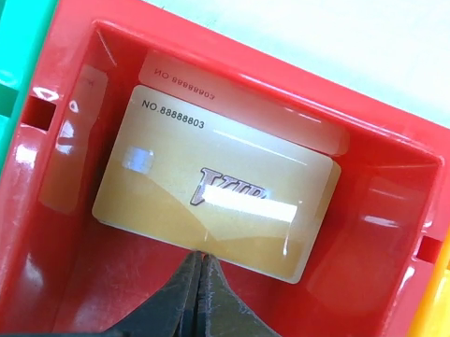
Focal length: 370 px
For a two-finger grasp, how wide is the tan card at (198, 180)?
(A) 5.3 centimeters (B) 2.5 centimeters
(A) 5.3 centimeters
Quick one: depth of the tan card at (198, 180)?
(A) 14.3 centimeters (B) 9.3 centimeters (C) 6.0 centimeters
(A) 14.3 centimeters
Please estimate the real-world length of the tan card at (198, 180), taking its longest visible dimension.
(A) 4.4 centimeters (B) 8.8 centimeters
(B) 8.8 centimeters
